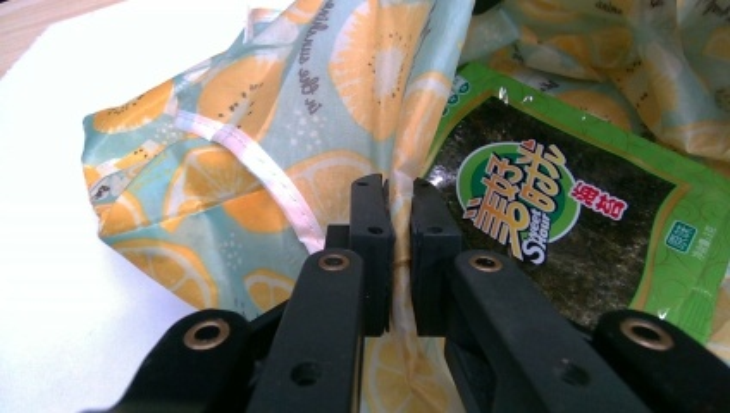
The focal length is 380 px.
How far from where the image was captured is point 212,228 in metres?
0.137

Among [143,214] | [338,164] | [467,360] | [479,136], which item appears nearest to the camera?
[467,360]

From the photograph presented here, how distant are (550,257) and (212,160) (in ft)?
0.434

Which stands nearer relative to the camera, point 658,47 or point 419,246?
point 419,246

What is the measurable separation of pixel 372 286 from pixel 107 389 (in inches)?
5.10

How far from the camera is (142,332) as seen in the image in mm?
153

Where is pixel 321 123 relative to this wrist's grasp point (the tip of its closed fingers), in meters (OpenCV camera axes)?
(-0.024, -0.028, 0.007)

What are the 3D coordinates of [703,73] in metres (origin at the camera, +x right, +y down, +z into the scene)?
(0.137, -0.054, 0.151)

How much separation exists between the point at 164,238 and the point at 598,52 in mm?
205

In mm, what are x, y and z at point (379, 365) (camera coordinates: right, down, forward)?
(4, 39, 92)

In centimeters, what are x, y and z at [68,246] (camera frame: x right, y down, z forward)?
(-14.0, 1.9, 17.5)

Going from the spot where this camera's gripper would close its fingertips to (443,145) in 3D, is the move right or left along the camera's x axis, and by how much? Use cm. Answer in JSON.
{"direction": "right", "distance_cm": 2.6}

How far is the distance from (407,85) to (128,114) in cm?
16.5

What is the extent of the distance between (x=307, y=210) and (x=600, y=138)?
0.448ft

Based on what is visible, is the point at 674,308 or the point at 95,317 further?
the point at 95,317

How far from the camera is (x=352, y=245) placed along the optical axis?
81 millimetres

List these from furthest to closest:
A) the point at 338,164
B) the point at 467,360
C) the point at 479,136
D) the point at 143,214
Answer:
the point at 479,136 > the point at 143,214 > the point at 338,164 > the point at 467,360

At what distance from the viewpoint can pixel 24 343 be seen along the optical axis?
0.155m

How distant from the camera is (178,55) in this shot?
23.8cm

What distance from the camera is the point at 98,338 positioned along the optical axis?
0.153m

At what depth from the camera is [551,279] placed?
13.8 centimetres

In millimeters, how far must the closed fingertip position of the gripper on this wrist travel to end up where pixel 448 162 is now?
64

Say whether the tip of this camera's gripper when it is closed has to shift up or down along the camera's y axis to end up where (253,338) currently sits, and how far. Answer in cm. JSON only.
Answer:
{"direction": "down", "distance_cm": 2.0}

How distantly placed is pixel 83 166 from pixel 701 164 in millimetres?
284

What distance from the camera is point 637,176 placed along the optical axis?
0.156 metres

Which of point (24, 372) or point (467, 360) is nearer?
point (467, 360)

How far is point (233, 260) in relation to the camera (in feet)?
0.435
